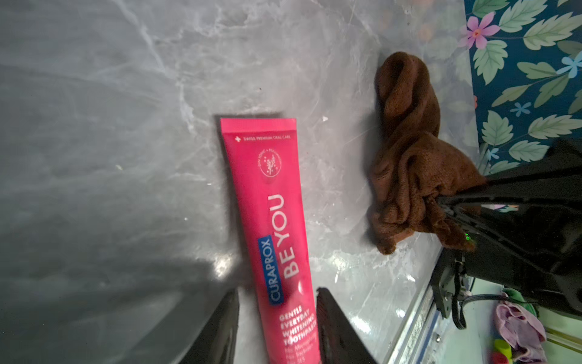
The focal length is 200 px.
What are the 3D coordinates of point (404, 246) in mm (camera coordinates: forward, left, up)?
(230, -137, -68)

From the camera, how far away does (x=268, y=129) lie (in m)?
0.103

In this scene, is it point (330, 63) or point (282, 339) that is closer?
point (282, 339)

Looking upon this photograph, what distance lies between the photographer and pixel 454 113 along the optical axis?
354mm

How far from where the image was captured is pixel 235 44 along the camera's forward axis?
109 millimetres

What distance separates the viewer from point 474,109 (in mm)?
444

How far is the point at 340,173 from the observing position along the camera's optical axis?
0.162m

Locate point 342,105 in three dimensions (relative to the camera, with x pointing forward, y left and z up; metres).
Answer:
(0.163, -0.048, 0.058)

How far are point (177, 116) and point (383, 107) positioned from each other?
18.8 centimetres

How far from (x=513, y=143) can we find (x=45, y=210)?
0.706m

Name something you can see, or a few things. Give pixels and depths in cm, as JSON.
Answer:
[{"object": "tube", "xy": [271, 188], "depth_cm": 10.2}]

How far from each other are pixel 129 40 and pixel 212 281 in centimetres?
10.6

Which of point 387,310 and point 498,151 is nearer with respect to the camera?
point 387,310

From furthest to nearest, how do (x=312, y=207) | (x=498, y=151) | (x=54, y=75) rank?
(x=498, y=151), (x=312, y=207), (x=54, y=75)

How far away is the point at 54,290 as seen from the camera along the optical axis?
0.230 ft

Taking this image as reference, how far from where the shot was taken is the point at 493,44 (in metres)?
0.401

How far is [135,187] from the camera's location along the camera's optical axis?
0.274 feet

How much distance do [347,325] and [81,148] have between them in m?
0.114
